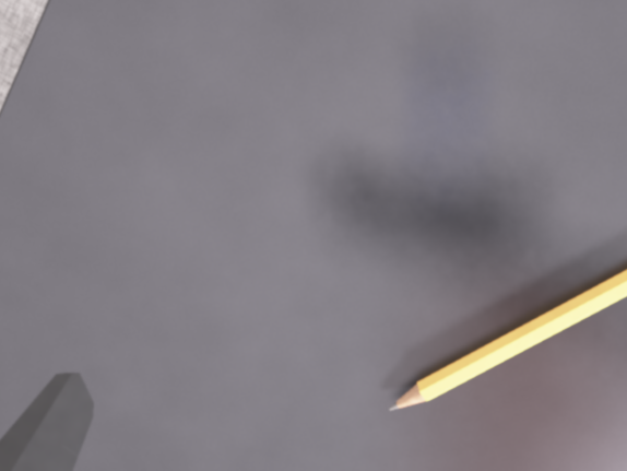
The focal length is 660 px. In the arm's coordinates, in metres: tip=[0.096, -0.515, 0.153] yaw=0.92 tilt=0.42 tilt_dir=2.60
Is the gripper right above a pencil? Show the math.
Pencil: at (578, 308)
Going straight down, the gripper lands at: (403, 217)
Offset right in the picture ≈ 0.063 m
Offset up in the picture ≈ -0.031 m
Picture right, in the arm's axes = (cos(yaw), sin(yaw)) = (cos(0.92), sin(0.92)) = (0.606, 0.796)
Picture up, in the arm's axes = (-sin(yaw), cos(yaw)) = (-0.796, 0.606)
Move = offset right × picture right + offset up × picture up = 0.063 × (0.606, 0.796) + (-0.031) × (-0.796, 0.606) = (0.063, 0.031) m
New position = tip + move = (0.096, -0.515) + (0.063, 0.031) = (0.159, -0.484) m
Length of the move = √(0.063² + 0.031²) = 0.070 m
Lined up (within 0.02 m)? 0.070 ≥ 0.02, so no
